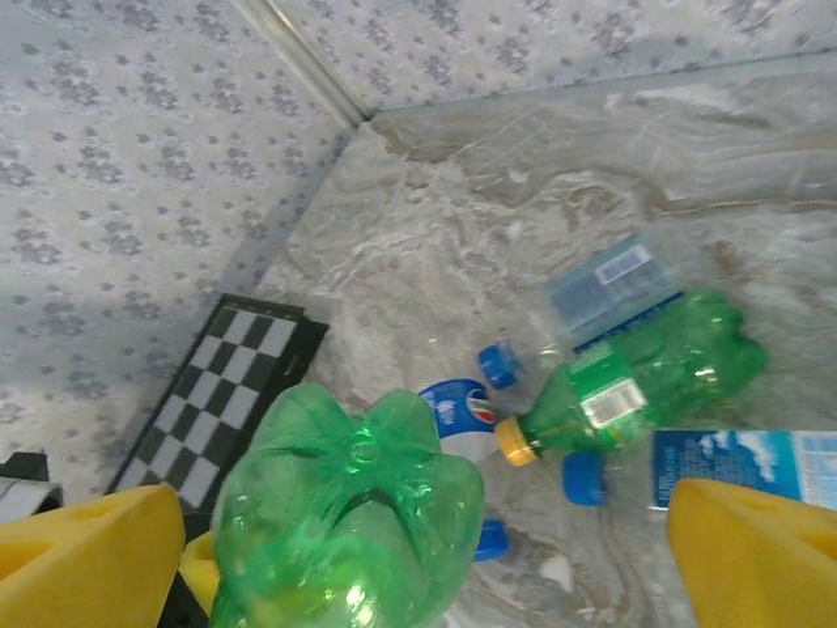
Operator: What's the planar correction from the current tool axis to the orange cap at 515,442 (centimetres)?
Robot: 6.0 to the right / 13.8 down
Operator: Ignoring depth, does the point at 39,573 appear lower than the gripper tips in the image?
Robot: Yes
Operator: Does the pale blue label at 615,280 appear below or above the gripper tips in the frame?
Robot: Above
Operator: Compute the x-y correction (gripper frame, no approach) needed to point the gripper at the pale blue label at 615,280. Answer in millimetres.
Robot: 124 to the right / 47 down
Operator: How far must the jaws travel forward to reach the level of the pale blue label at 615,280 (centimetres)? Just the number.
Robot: 23.2
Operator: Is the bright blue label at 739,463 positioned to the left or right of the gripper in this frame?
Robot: right
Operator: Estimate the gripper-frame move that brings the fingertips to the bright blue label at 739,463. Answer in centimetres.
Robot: 15.1 to the right / 9.4 down / 11.7 forward
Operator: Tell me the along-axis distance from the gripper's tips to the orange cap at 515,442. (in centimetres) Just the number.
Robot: 18.7
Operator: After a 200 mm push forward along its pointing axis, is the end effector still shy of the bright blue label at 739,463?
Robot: No
